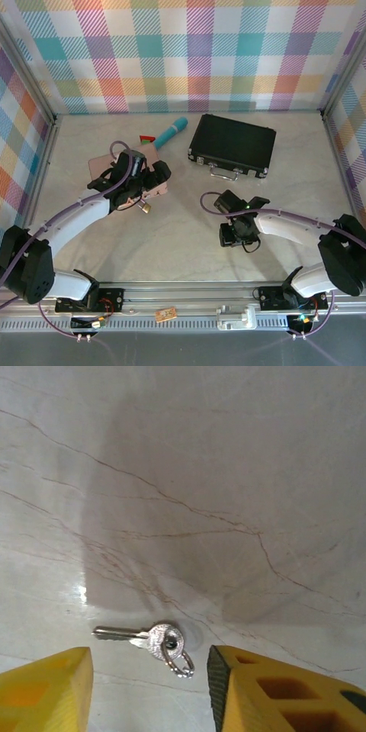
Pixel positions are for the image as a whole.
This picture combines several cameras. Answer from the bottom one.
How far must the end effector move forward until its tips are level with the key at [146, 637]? approx. 0.8 in
